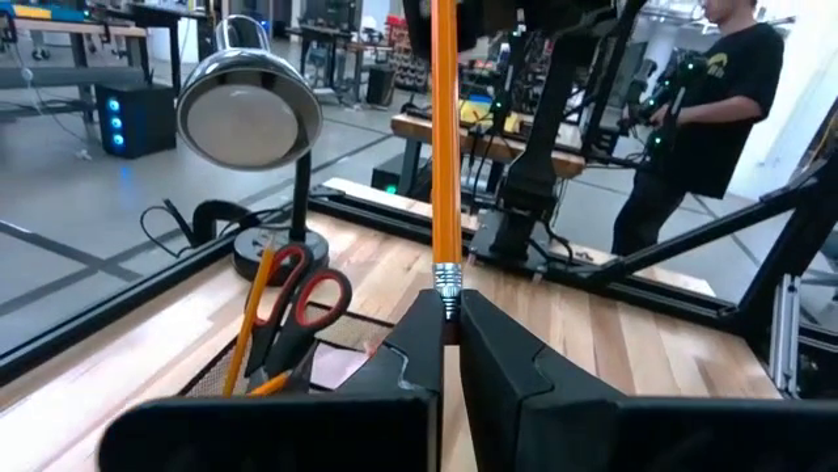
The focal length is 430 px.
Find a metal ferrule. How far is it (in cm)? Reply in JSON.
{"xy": [447, 270], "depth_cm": 10.3}
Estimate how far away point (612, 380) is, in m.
0.483
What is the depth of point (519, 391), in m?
0.061
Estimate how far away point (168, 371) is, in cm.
39.1
